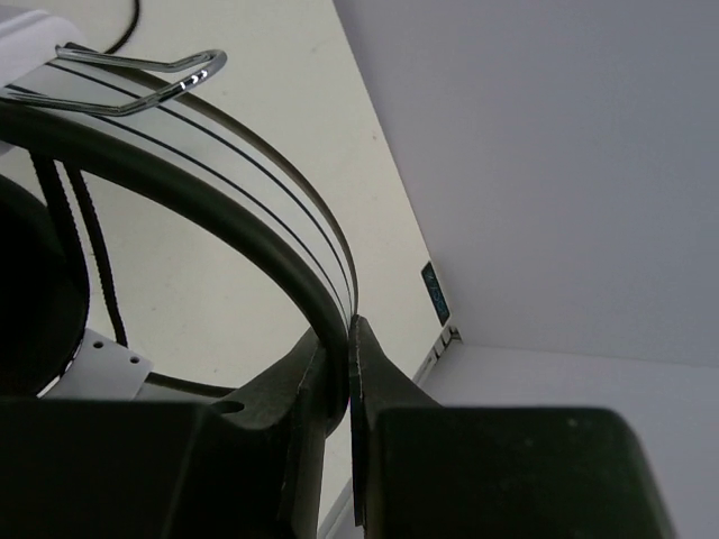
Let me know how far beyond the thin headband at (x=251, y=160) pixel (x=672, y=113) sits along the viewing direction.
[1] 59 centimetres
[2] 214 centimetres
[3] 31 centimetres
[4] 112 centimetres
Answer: [3] 31 centimetres
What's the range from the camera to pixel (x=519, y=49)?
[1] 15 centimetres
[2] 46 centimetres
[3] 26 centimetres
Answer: [2] 46 centimetres
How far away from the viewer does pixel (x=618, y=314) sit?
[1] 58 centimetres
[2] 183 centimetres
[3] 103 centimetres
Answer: [1] 58 centimetres
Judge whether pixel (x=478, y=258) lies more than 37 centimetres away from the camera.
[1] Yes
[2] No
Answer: [1] Yes
